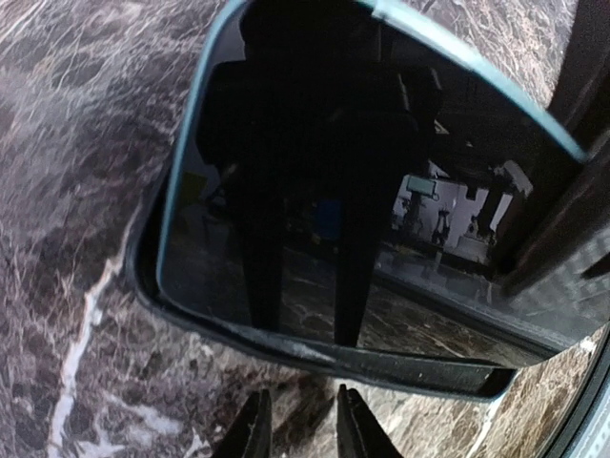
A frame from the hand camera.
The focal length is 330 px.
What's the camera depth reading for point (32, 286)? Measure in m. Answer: 0.079 m.
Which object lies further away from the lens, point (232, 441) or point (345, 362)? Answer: Point (345, 362).
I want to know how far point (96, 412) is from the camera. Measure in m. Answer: 0.082 m.
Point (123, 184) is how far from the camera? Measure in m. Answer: 0.088 m.
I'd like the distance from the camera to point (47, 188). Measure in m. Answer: 0.082 m.
